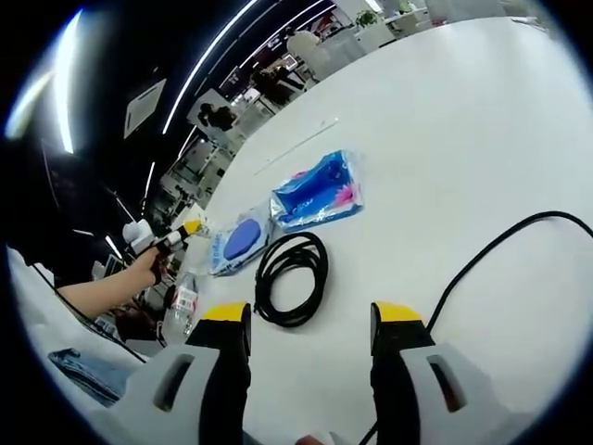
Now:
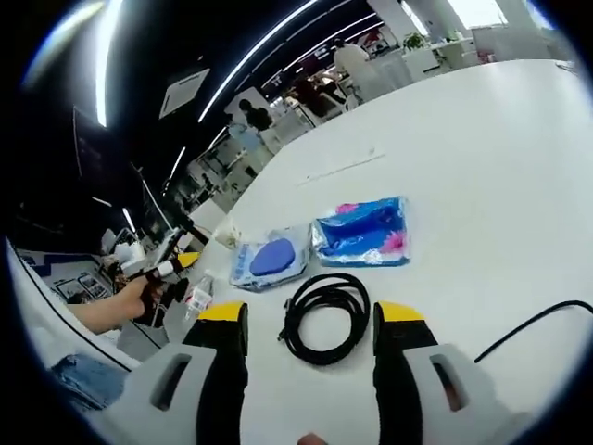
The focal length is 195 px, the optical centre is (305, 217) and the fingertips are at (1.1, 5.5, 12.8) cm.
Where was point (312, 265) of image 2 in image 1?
[275, 234]
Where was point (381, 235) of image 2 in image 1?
[332, 191]
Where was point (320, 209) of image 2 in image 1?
[279, 184]
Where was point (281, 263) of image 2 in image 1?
[249, 241]
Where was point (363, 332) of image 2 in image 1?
[324, 283]
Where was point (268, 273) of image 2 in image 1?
[239, 253]
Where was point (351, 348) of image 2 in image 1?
[318, 303]
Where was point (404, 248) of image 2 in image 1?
[355, 198]
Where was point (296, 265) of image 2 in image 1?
[262, 239]
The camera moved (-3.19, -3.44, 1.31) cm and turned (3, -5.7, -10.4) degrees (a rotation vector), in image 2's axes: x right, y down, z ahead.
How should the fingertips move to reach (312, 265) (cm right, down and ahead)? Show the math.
Same point in image 1: (275, 234)
Lens distortion: small
Without the rotation = (275, 234) rotated by (-3, 5.7, 10.4) degrees = (291, 240)
Parallax in y = 240 - 265 = -25 px
Pixels from centre = 240 - 217 = 23 px
Depth = (focal length · move down - pixels from centre · move ahead) / parallax = (195 · (-3.44) - 23 · 1.31) / (-25) = (-670.8 - 30.13) / (-25) = -700.93 / (-25) = 28.0 cm
Right of the camera = (x - centre x) · depth / focal length = (312 - 305) · 28.0 / 195 = 1.0 cm
Down from the camera = (y - centre y) · depth / focal length = (265 - 217) · 28.0 / 195 = 6.9 cm
Offset = (right, down, depth) - fingertips = (1.0, 6.9, 28.0) - (1.1, 5.5, 12.8) = (-0.1, 1.4, 15.2) cm
Between the fingers? no
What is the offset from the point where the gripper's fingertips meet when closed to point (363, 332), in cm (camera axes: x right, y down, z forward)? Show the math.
Same point in image 1: (324, 283)
Lens distortion: too large to triangulate
Depth by eye ≈ 15.2 cm
Right of the camera ≈ 5.3 cm
Down from the camera ≈ 10.6 cm
Offset = (right, down, depth) - fingertips = (5.3, 10.6, 15.2) - (1.1, 5.5, 12.8) = (4.2, 5.1, 2.4) cm
Between the fingers? no
